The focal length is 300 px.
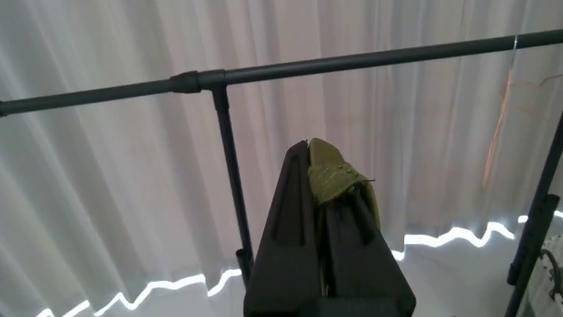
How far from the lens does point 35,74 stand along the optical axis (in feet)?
3.284

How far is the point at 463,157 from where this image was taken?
1401mm

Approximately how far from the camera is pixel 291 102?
119.2cm

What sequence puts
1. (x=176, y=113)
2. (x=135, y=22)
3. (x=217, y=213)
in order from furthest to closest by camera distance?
1. (x=217, y=213)
2. (x=176, y=113)
3. (x=135, y=22)

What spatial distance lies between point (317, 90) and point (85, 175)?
0.972 metres

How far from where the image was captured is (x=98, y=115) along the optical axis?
1115mm

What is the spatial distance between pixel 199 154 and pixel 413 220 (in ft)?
3.623

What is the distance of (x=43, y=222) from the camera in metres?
1.209

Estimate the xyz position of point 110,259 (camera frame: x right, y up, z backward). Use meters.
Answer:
(-0.755, -0.445, -1.327)

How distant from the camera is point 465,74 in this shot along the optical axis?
1.212 meters

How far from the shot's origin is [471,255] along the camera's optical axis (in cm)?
150.0

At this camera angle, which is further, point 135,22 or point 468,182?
point 468,182

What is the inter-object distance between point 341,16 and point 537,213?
0.830 m

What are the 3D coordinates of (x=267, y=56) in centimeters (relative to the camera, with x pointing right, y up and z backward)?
(-5.1, 36.8, -109.8)

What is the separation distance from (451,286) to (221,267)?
1091 millimetres

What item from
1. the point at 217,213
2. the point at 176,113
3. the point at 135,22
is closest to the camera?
the point at 135,22

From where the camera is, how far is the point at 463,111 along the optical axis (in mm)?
1286

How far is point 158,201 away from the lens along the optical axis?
129.5 centimetres

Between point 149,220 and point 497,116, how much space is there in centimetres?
159.7

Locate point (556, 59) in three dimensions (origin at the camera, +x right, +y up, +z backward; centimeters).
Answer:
(112.1, 40.4, -120.7)

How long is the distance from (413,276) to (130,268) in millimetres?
1342

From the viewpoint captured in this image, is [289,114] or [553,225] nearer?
[289,114]
